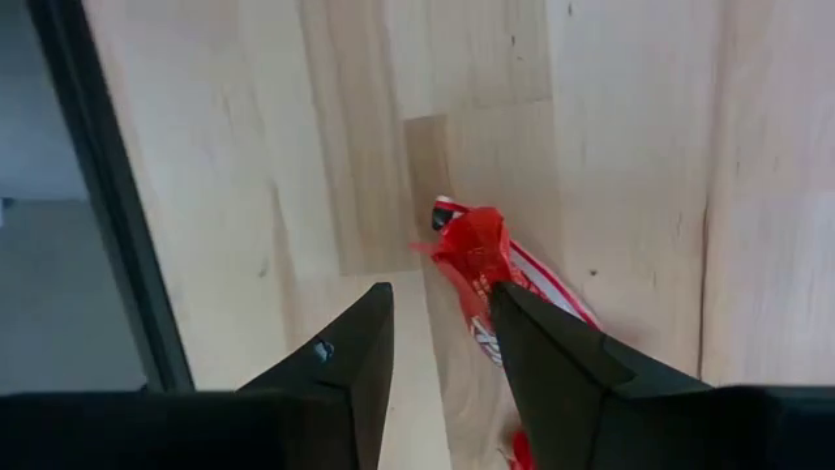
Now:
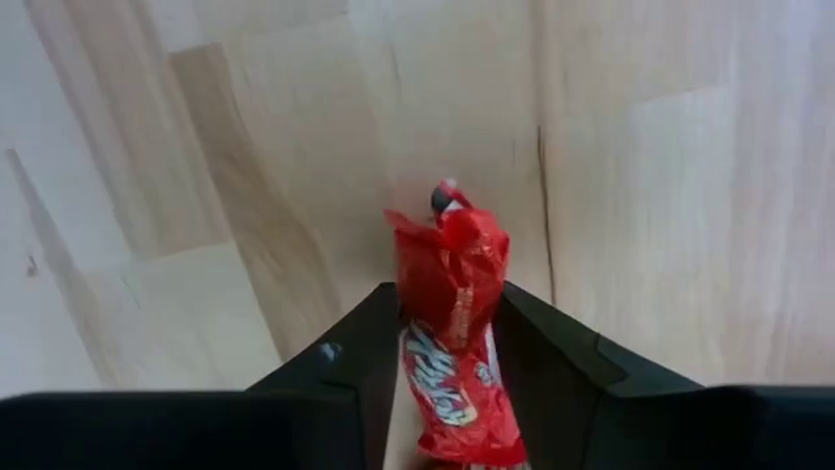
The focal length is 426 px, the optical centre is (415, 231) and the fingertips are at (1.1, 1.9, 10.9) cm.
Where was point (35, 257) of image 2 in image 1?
[268, 263]
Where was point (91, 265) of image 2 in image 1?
[306, 274]
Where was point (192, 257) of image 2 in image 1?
[385, 279]
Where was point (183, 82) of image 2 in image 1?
[409, 142]
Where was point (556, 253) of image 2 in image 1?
[708, 325]
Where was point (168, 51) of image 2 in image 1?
[404, 118]
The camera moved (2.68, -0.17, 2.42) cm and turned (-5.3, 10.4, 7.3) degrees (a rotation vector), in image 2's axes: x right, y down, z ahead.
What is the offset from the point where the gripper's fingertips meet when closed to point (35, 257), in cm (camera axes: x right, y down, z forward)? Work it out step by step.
Same point in image 1: (268, 263)
Lens distortion: small
With the camera's turn undone = (268, 263) rotated by (5.3, -10.4, -7.3) degrees = (179, 250)
Shift in x = 179 - 35 = 144 px
Pixels from centre = 179 - 415 = -236 px
Depth = (focal length · move right - pixels from centre · move ahead) / shift = (426 · 2.68 - (-236) · 2.42) / 144 = (1141.68 - (-571.12)) / 144 = 1712.8 / 144 = 11.9 cm
Right of the camera ≈ -10.8 cm
Down from the camera ≈ 0.7 cm
Offset = (right, down, depth) - fingertips = (-10.8, 0.7, 11.9) - (1.1, 1.9, 10.9) = (-11.9, -1.2, 1.0) cm
Between the fingers? no
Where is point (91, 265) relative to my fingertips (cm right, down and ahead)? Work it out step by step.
Same point in image 1: (306, 274)
Lens distortion: small
With the camera's turn undone = (306, 274) rotated by (5.3, -10.4, -7.3) degrees = (224, 255)
Shift in x = 224 - 91 = 133 px
Pixels from centre = 224 - 415 = -191 px
Depth = (focal length · move right - pixels from centre · move ahead) / shift = (426 · 2.68 - (-191) · 2.42) / 133 = (1141.68 - (-462.22)) / 133 = 1603.9 / 133 = 12.1 cm
Right of the camera ≈ -9.4 cm
Down from the camera ≈ 1.0 cm
Offset = (right, down, depth) - fingertips = (-9.4, 1.0, 12.1) - (1.1, 1.9, 10.9) = (-10.5, -0.9, 1.2) cm
Between the fingers? no
